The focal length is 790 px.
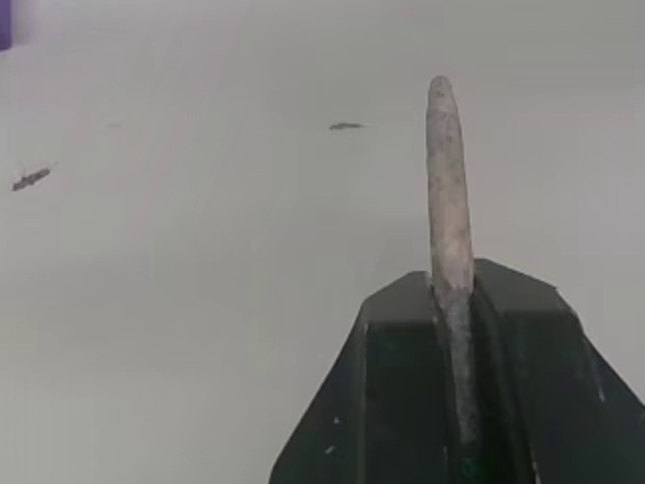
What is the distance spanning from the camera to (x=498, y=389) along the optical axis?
71 millimetres

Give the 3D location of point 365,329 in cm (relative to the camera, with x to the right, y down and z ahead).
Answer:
(0.4, 0.9, 7.7)

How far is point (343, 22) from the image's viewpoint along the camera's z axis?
167 millimetres

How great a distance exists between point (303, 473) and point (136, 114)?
113mm

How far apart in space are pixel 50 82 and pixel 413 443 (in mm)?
136

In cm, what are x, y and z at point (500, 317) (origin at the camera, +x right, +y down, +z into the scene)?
(1.8, 0.7, 7.7)

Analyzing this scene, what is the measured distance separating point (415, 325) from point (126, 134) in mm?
102

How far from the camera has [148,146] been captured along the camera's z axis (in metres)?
0.158

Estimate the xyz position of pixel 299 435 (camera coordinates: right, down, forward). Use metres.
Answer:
(-0.002, 0.017, 0.071)

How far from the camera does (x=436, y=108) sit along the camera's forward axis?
11.6 centimetres

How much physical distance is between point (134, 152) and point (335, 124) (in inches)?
1.59

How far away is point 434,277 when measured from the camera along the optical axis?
0.302ft

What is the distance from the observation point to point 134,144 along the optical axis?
0.523 feet

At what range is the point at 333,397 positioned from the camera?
0.074 m

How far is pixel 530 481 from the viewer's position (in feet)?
0.202

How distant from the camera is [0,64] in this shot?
0.579 ft
